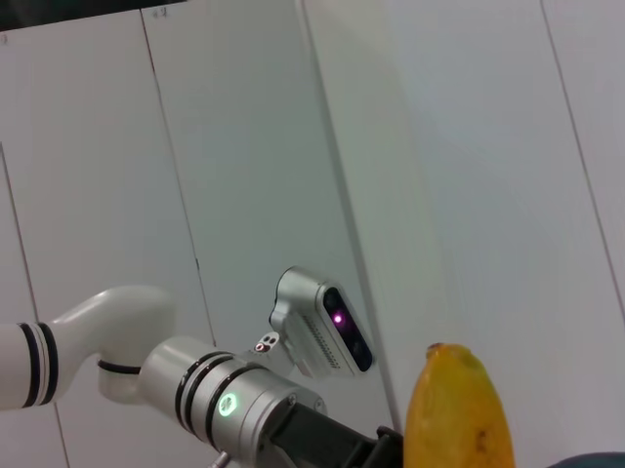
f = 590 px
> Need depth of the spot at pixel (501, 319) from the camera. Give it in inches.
29
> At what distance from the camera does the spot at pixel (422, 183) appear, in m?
0.88
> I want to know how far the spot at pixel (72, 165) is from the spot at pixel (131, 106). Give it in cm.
19
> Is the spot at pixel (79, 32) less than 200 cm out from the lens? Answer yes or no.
Yes
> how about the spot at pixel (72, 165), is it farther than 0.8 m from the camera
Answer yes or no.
Yes
